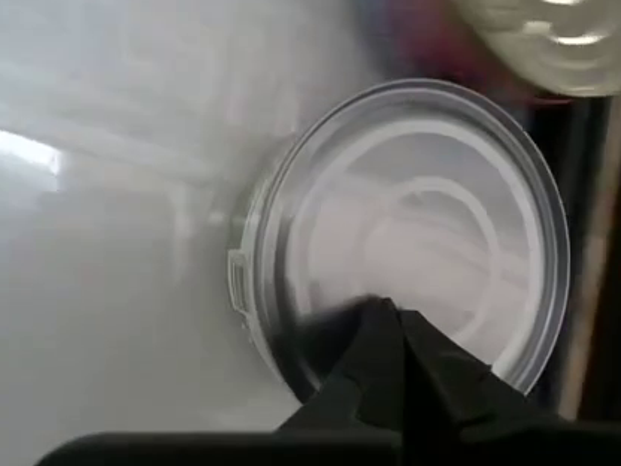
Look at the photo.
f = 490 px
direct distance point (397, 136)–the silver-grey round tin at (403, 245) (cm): 2.4
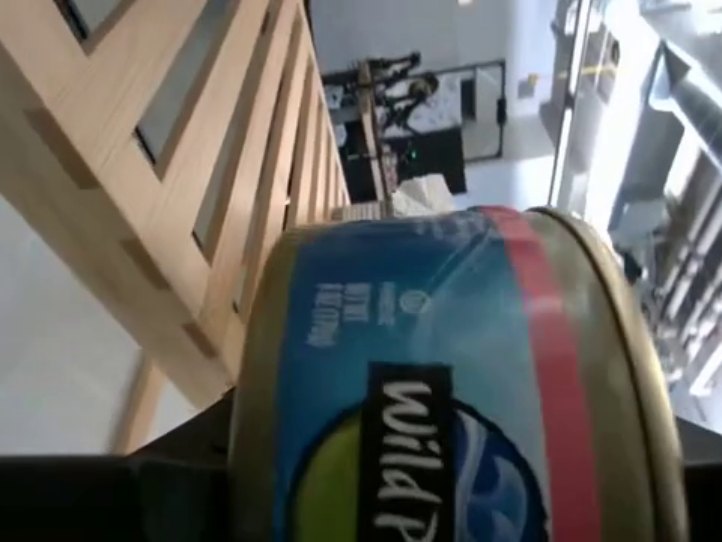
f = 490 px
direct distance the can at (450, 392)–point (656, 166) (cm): 268.7
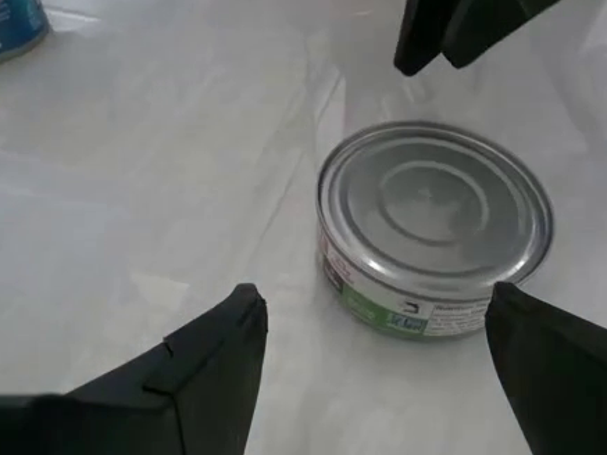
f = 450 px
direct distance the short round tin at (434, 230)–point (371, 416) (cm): 6.5
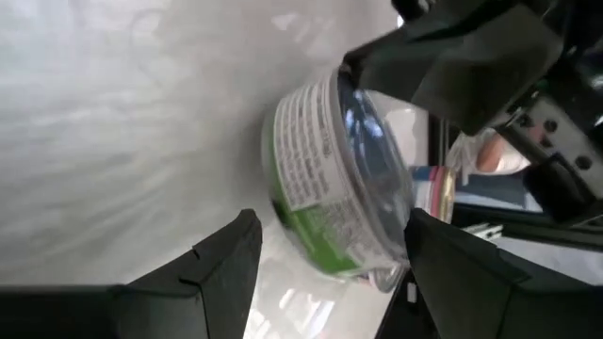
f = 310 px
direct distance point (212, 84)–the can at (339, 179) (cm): 5.8
